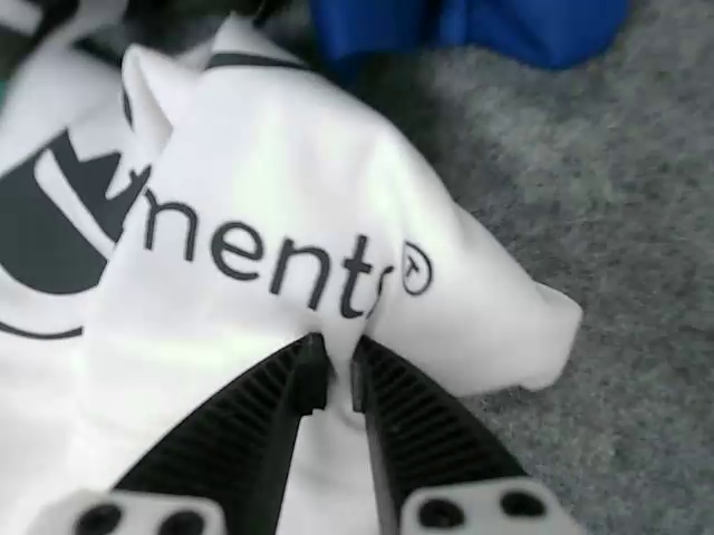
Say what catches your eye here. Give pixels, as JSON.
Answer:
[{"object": "crumpled white shirt", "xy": [290, 178]}]

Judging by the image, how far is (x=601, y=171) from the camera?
13.6cm

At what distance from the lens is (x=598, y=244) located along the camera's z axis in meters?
0.140

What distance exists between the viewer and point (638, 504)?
0.154 meters

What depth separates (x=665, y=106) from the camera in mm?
132

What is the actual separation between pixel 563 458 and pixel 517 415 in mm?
20

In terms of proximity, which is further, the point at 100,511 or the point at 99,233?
the point at 99,233

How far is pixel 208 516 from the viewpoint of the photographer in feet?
0.236

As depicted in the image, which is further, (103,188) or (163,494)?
(103,188)

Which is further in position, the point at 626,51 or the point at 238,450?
the point at 626,51

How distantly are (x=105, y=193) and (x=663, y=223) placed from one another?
0.493ft

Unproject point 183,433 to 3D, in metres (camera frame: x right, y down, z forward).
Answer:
(-0.030, 0.031, 0.094)

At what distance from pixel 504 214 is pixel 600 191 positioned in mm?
26

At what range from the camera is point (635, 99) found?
0.433ft

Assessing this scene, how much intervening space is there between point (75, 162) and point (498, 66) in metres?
0.114

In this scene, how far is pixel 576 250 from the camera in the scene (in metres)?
0.141

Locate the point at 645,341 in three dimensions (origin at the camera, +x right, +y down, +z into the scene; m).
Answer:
(0.085, 0.023, 0.145)

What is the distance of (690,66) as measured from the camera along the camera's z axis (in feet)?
0.426
